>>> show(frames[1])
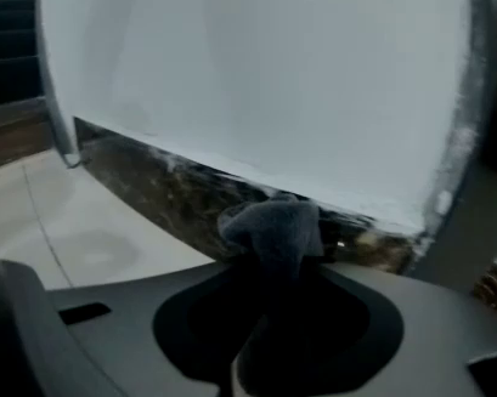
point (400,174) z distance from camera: 10.5 centimetres
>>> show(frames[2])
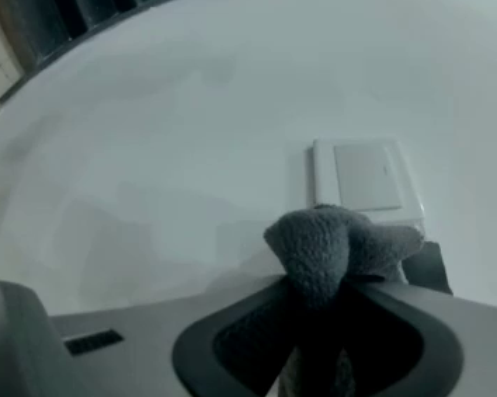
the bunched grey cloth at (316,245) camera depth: 8.7 centimetres
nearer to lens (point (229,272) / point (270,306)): point (270,306)
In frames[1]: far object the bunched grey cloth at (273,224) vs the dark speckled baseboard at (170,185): the dark speckled baseboard
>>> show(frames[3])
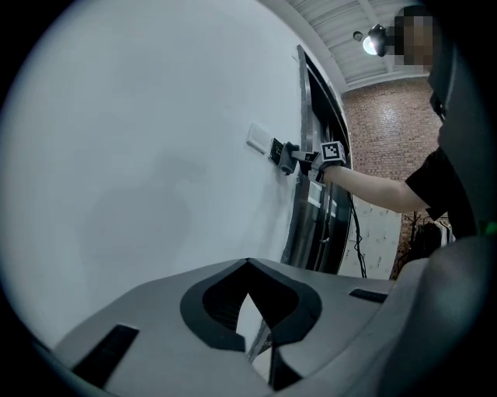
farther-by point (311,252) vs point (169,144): 88.2 centimetres
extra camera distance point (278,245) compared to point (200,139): 17.1 centimetres
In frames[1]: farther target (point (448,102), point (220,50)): point (220,50)
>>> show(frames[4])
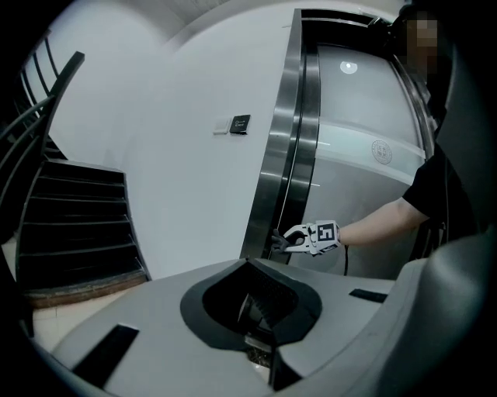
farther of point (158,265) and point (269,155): point (158,265)
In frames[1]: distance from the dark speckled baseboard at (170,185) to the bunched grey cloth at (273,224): 15.1 centimetres
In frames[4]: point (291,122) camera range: 33.6 centimetres
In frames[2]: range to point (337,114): 18.9 centimetres
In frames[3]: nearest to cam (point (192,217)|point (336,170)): point (192,217)
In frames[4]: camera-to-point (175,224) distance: 60.2 centimetres
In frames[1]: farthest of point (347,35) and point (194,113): point (194,113)
